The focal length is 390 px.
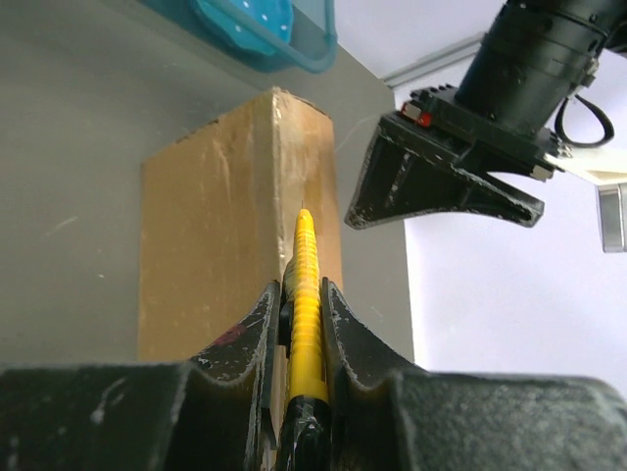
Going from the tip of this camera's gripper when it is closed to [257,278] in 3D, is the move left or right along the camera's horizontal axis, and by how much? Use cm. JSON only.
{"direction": "left", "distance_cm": 3.2}

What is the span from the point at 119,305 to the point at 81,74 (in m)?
0.204

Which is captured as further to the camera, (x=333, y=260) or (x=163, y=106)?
(x=163, y=106)

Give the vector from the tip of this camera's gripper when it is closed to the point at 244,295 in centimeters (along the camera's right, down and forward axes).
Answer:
(-4.1, 1.7, 10.1)

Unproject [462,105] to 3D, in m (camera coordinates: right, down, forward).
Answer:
(0.088, -0.078, 0.225)

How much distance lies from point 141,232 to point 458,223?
2.041ft

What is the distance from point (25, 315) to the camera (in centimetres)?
27.6

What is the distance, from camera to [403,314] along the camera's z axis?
75.0 centimetres

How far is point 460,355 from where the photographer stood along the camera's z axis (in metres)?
0.742

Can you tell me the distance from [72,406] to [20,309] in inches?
12.29

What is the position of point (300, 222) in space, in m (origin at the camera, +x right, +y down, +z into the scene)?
(-0.006, -0.007, 0.172)

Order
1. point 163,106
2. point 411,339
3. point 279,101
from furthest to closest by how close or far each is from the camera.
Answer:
point 411,339
point 163,106
point 279,101

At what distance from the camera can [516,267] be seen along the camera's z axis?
2.309ft

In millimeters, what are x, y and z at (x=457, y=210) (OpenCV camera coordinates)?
(83, -16, 220)

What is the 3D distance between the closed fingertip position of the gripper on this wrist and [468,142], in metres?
0.136

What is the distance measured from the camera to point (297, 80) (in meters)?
0.581

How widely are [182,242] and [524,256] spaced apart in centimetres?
63.0

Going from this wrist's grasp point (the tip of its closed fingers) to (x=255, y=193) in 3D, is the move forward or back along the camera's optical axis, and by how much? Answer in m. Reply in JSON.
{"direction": "forward", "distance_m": 0.104}

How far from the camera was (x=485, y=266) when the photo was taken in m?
0.737

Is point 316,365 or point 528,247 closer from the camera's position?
point 316,365

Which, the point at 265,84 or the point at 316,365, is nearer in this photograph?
the point at 316,365

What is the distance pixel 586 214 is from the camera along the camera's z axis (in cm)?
64.9

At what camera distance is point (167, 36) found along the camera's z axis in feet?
1.334

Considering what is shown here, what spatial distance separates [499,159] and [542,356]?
0.586 meters

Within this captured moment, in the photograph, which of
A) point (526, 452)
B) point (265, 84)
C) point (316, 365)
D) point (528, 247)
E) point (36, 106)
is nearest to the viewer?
point (526, 452)

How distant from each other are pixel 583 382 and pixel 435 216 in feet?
2.657

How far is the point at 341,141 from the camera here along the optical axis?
65.7 centimetres
